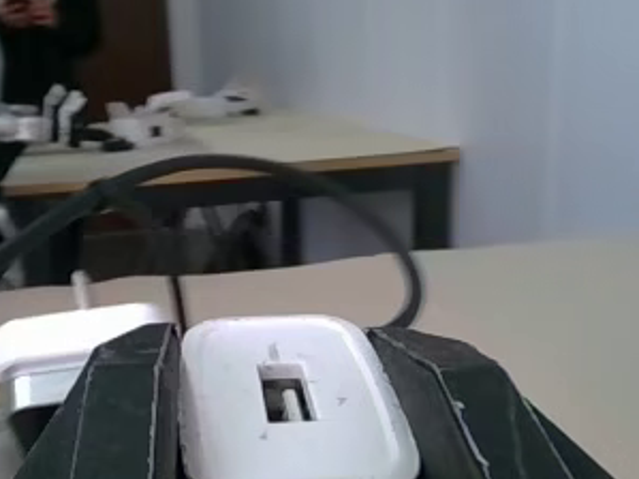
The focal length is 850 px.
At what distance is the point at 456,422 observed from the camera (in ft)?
0.240

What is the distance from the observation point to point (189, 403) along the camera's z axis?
0.082m

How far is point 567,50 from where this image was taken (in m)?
1.160

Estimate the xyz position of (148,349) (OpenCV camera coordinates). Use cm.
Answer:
(-1.7, 1.1, 8.1)

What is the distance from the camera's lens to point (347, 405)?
83mm

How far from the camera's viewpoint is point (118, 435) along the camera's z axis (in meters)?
0.068

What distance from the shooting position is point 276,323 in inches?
3.69

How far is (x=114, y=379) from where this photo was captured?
0.247ft

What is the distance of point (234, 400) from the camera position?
3.25 inches

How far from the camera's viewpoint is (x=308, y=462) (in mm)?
75
